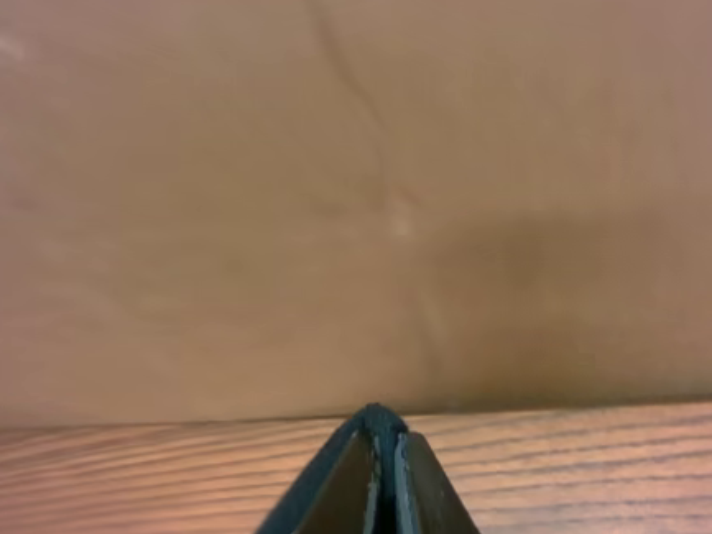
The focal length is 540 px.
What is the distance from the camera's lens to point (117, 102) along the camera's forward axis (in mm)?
185

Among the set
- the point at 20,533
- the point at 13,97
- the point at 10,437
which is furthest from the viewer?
the point at 10,437

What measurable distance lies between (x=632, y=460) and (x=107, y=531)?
0.946 ft

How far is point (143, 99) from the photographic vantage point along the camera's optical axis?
0.602 ft

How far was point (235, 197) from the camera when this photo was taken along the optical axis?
0.21 metres

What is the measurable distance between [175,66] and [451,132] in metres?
0.09

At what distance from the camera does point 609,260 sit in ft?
0.73

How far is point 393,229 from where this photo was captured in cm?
21.8

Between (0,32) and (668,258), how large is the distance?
257mm

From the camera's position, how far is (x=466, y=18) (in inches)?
6.20

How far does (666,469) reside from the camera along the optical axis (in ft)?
0.81

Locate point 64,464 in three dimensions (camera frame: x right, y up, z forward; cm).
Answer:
(-18.8, -12.8, 35.4)

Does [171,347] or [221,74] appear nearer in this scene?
[221,74]

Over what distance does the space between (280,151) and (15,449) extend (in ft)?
1.05

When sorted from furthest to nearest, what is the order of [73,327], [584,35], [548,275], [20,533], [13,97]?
[20,533], [73,327], [548,275], [13,97], [584,35]

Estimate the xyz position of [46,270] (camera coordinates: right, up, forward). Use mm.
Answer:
(-140, -1, 249)

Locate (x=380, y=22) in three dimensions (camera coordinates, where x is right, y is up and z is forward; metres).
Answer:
(0.008, 0.074, 0.160)

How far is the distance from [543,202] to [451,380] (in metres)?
0.13

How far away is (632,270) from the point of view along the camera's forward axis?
0.737 ft

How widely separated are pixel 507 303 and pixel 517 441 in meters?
0.08

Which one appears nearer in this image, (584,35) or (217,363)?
(584,35)

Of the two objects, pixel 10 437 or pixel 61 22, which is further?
pixel 10 437

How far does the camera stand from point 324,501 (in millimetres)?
66
